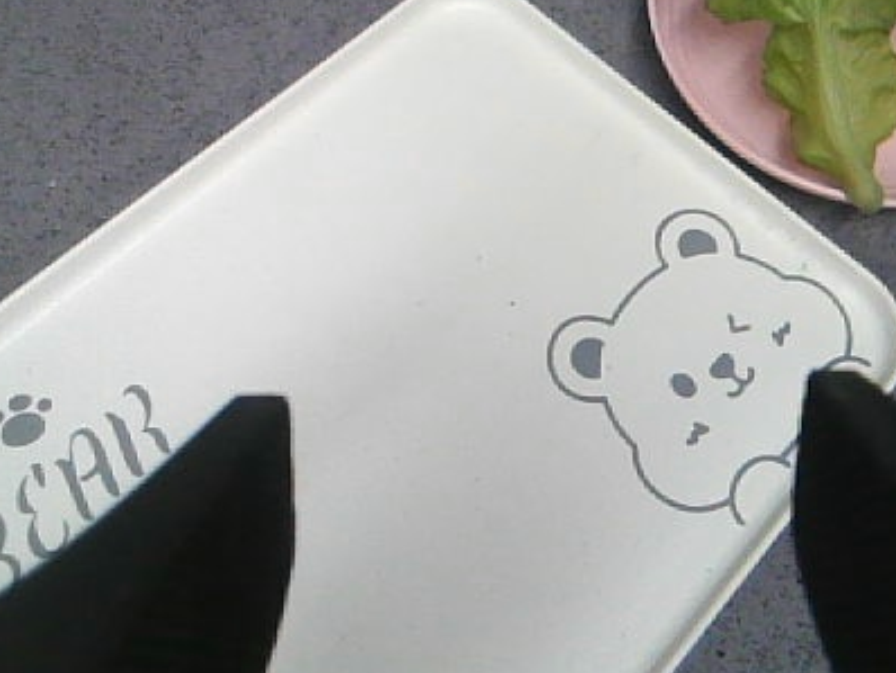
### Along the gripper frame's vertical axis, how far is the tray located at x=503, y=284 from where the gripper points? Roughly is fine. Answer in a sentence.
Go 135 mm down.

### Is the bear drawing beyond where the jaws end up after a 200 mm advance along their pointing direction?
yes

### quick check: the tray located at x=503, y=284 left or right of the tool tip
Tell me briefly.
Left, I think.

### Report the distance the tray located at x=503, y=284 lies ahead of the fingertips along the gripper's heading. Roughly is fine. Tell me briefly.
About 302 mm along the axis.

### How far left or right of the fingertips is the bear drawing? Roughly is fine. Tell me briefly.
Should be 67 mm right.

